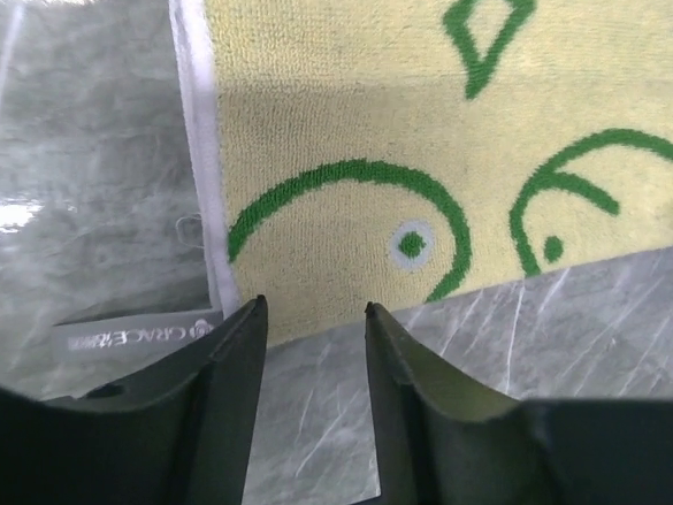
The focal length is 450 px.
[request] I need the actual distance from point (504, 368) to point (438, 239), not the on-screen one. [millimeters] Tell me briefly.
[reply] ~113 millimetres
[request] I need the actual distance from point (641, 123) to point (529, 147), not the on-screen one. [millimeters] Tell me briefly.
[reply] ~66 millimetres
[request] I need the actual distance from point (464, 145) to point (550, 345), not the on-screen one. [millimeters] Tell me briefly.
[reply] ~153 millimetres
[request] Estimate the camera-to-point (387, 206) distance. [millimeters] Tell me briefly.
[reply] Its depth is about 167 millimetres.
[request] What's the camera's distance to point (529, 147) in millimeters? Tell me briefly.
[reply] Somewhere near 185 millimetres.
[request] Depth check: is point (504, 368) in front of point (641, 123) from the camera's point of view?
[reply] No.
